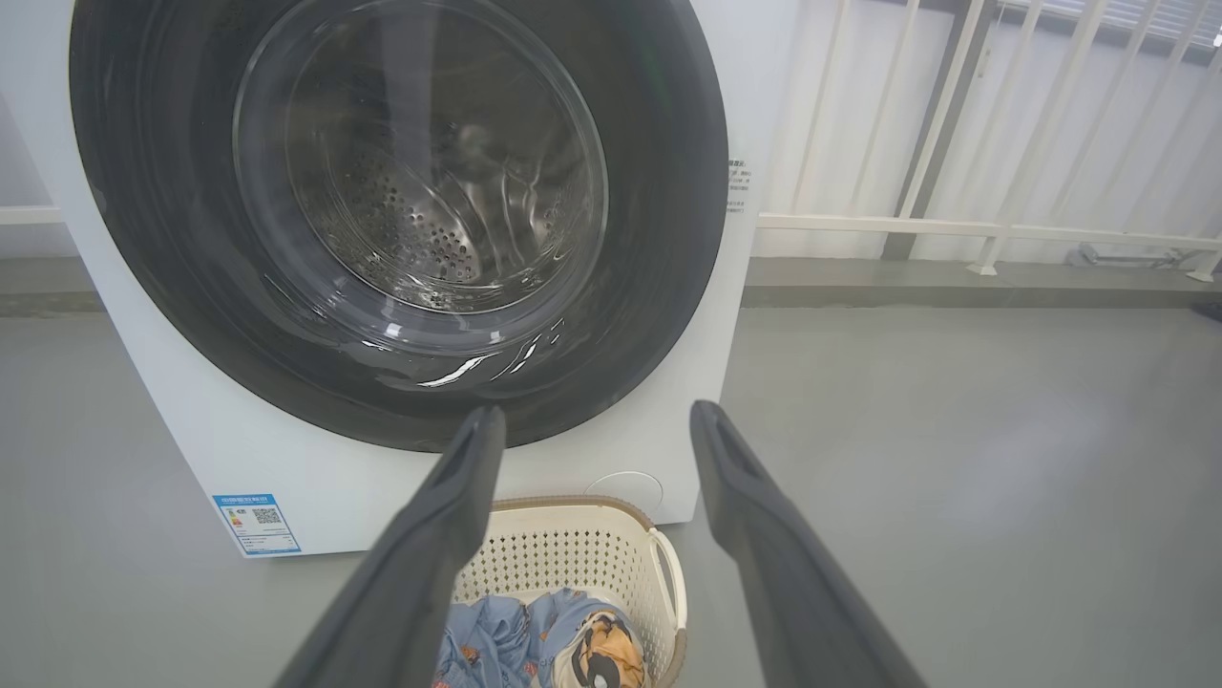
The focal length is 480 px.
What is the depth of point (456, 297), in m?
0.478
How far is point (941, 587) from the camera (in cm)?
59.1
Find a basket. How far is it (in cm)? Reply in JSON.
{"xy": [579, 543], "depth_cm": 54.8}
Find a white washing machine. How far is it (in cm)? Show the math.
Location: (388, 189)
Edge pixels: (93, 278), (743, 278)
Size in pixels = 743 - 93 = 650 px
True size ≈ 56.8 cm
Distance = focal length · true size / size in pixels = 480 · 56.8 / 650 = 41.9 cm
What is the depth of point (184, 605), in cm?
51.9
